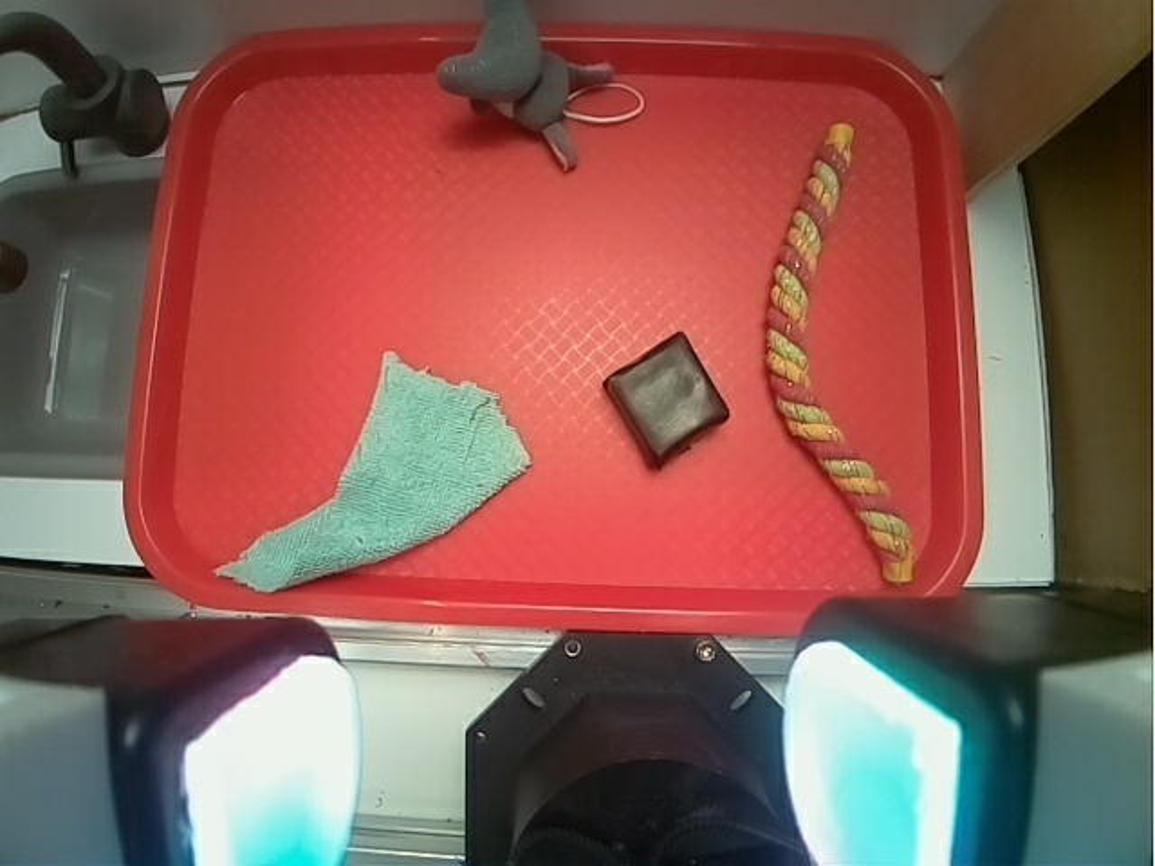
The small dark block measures 0.042 m across.
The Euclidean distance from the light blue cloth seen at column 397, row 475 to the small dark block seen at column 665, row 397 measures 0.127 m.
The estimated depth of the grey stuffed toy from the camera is 0.255 m.
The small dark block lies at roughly 0.263 m from the camera.
